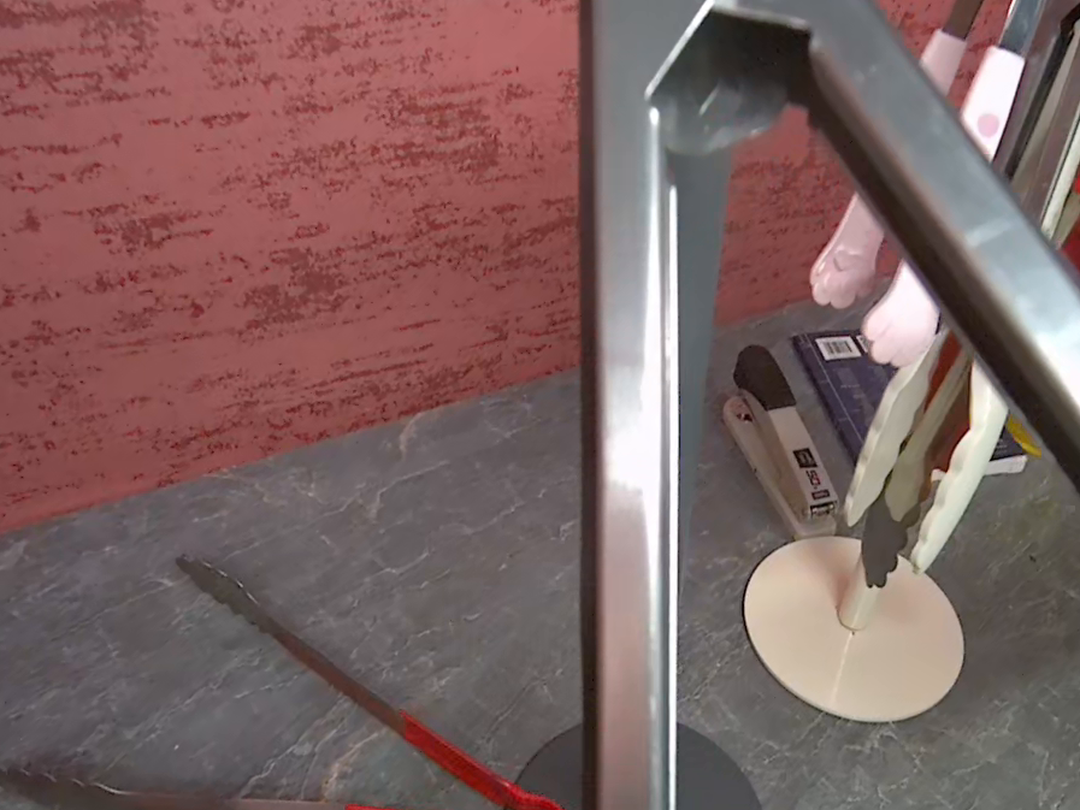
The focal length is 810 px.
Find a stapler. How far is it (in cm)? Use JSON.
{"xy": [783, 432], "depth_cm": 58.8}
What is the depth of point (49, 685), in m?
0.475
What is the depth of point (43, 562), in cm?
53.7
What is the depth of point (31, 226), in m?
0.474
